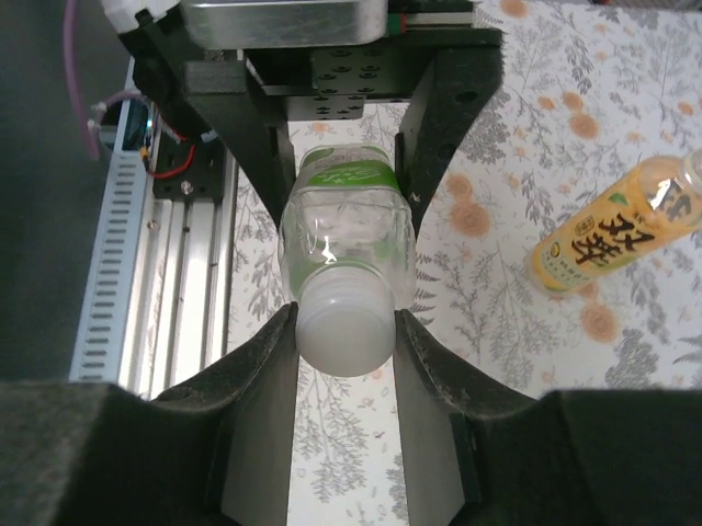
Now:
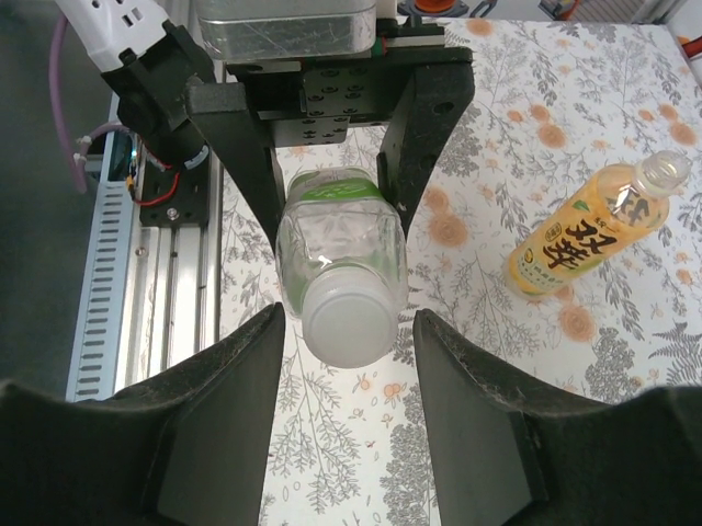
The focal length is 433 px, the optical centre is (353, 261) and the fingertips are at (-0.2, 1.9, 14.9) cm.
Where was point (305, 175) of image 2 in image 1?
[319, 152]
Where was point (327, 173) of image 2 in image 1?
[341, 152]
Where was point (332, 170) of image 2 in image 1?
[347, 148]
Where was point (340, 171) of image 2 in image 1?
[355, 150]
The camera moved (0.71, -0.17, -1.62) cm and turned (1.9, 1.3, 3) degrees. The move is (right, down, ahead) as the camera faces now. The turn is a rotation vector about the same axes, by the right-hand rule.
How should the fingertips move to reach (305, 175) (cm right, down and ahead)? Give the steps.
Same point in image 1: (319, 152)
Lens distortion: small
With the camera's turn undone = (319, 152) rotated by (-1.9, -1.3, -3) degrees = (304, 169)
Parallax in y = 169 - 175 = -6 px, too small to triangulate
Depth: about 23.9 cm
Right of the camera = (x - centre x) * depth / focal length = (305 - 353) * 23.9 / 433 = -2.6 cm
Down from the camera = (y - centre y) * depth / focal length = (175 - 261) * 23.9 / 433 = -4.7 cm
From the fingertips = (right, down, depth) - fingertips = (-2.6, -4.7, 23.9) - (-0.2, 1.9, 14.9) = (-2.4, -6.6, 9.0) cm
Between the fingers? no
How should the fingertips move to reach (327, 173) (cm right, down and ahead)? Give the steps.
Same point in image 1: (341, 152)
Lens distortion: small
With the camera's turn undone = (341, 152) rotated by (-1.9, -1.3, -3) degrees = (326, 168)
Parallax in y = 168 - 173 = -5 px, too small to triangulate
Depth: about 22.9 cm
Right of the camera = (x - centre x) * depth / focal length = (327 - 353) * 22.9 / 433 = -1.4 cm
Down from the camera = (y - centre y) * depth / focal length = (173 - 261) * 22.9 / 433 = -4.7 cm
From the fingertips = (right, down, depth) - fingertips = (-1.4, -4.7, 22.9) - (-0.2, 1.9, 14.9) = (-1.2, -6.6, 8.0) cm
Between the fingers? no
